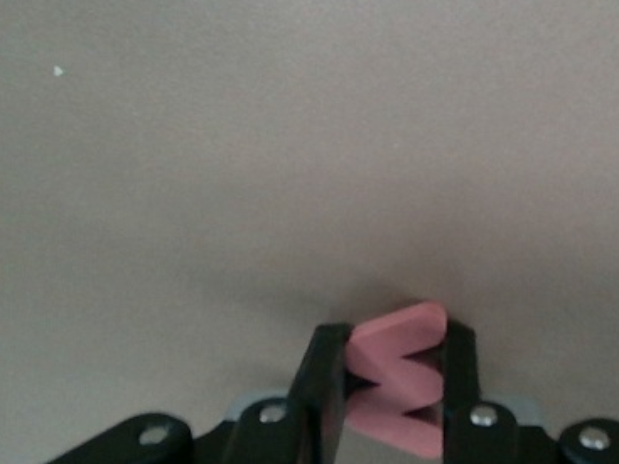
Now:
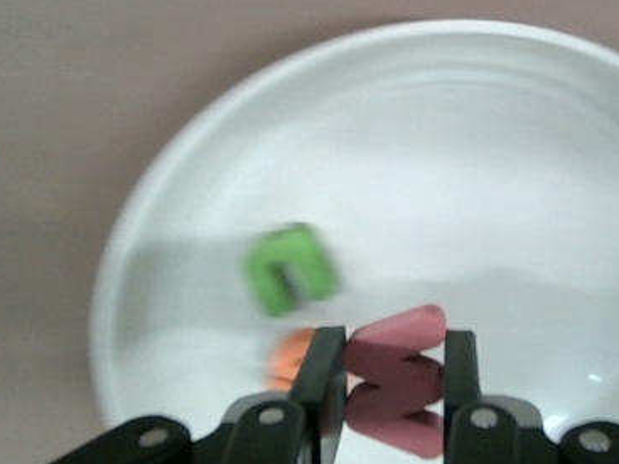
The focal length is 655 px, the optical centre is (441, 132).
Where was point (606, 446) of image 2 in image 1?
on the gripper
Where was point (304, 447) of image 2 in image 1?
on the gripper
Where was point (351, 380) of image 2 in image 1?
moved
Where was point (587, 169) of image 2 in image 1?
out of view
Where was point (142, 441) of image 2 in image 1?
on the gripper
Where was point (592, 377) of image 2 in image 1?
out of view
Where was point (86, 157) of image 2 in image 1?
out of view
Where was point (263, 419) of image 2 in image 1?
on the gripper
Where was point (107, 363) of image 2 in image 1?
out of view
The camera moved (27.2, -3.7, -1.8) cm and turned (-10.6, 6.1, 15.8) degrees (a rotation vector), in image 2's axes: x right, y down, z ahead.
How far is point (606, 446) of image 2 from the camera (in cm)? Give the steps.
In image 1: it moves with the camera, so can't triangulate
Depth by eye ≈ 10.7 cm
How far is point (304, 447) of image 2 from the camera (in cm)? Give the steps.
In image 1: it moves with the camera, so can't triangulate
Depth by eye ≈ 11.6 cm
